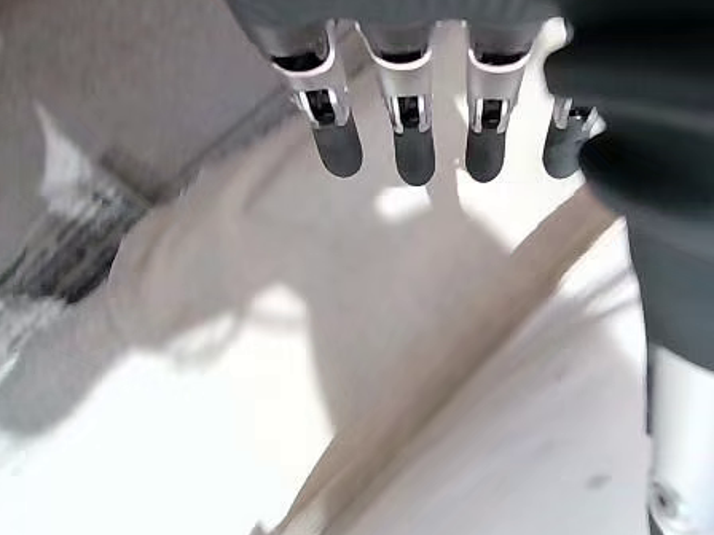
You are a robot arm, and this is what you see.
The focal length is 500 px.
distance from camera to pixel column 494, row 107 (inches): 7
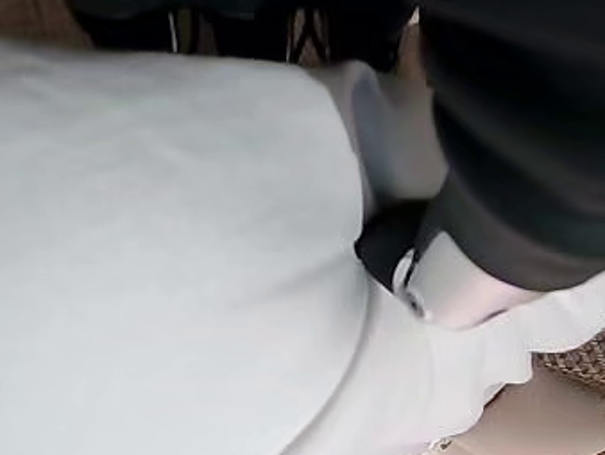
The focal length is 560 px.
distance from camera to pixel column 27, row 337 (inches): 4
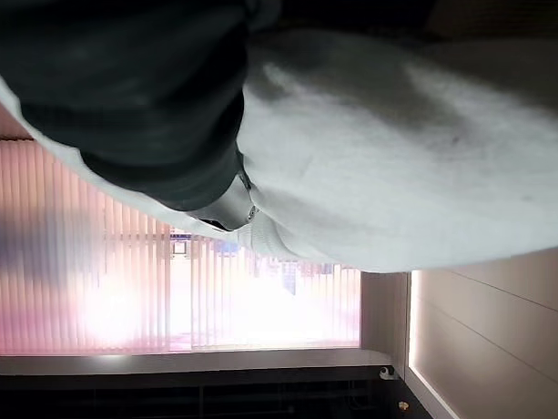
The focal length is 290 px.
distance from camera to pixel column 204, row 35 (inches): 2
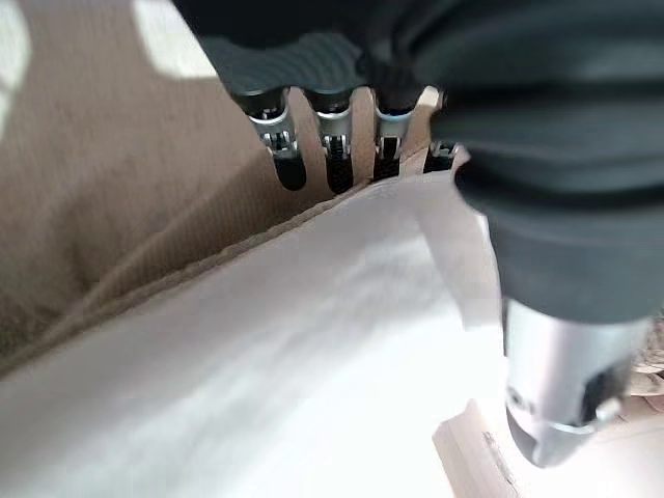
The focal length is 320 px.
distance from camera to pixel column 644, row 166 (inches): 2
